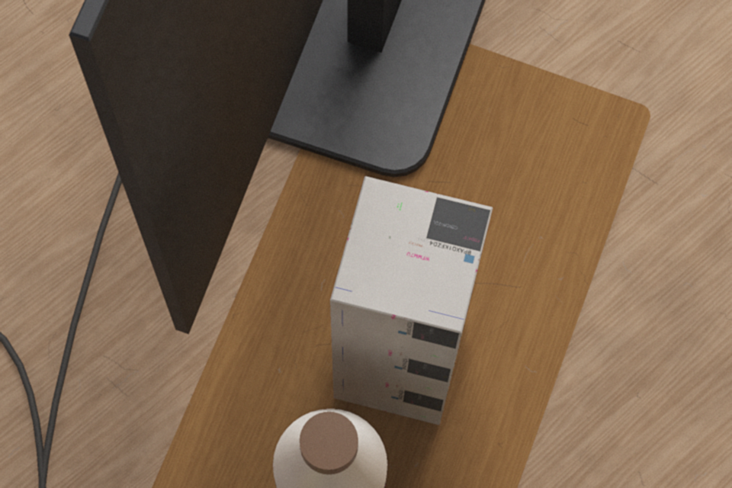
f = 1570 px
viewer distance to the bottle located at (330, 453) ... 794mm
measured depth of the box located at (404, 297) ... 813mm
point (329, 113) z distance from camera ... 1065mm
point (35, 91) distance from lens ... 1081mm
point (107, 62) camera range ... 568mm
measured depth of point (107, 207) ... 1048mm
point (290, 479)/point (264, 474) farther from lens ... Point (264, 474)
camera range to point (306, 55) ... 1079mm
